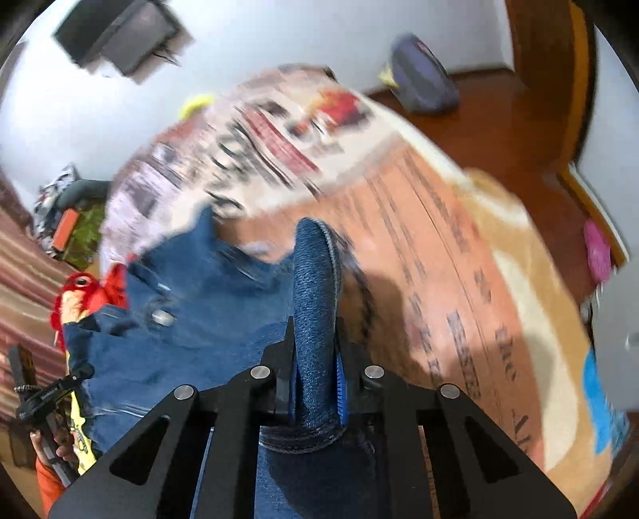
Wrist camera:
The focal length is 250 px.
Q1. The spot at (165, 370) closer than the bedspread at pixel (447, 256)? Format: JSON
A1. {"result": false}

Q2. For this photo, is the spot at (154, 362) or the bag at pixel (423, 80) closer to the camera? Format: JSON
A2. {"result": "spot at (154, 362)"}

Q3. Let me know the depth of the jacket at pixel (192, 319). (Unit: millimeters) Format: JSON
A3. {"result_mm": 249}

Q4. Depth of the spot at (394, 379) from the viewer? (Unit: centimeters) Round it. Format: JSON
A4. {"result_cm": 7}

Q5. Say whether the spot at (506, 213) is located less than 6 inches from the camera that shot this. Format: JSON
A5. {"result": false}

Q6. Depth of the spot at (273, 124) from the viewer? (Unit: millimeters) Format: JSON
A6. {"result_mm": 424}

